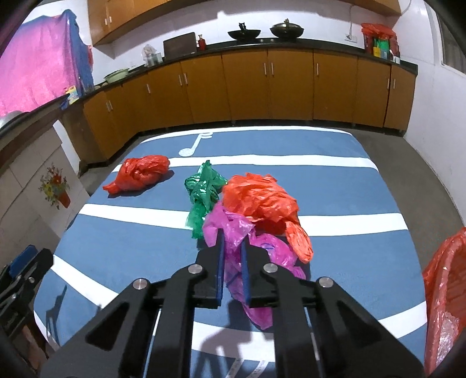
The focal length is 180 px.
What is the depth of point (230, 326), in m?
0.120
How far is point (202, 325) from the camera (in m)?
0.123
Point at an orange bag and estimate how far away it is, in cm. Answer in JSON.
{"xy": [262, 201], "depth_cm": 15.7}
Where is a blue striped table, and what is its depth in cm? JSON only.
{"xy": [335, 186], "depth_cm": 22.7}
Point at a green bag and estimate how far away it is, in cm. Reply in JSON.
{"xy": [202, 195], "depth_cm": 20.1}
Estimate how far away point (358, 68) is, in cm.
98.3
